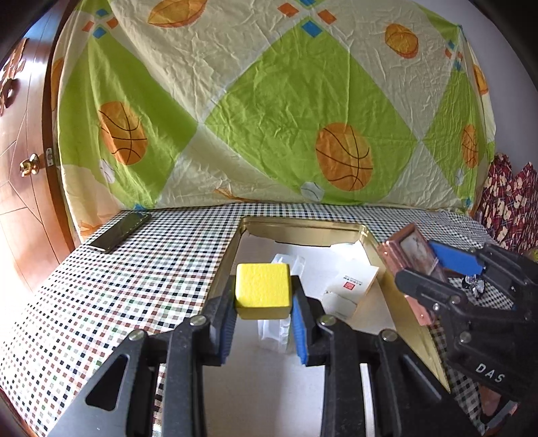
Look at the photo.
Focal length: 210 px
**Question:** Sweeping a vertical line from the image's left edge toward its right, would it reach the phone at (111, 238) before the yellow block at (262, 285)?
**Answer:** Yes.

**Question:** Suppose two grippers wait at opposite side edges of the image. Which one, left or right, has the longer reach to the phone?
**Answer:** Right.

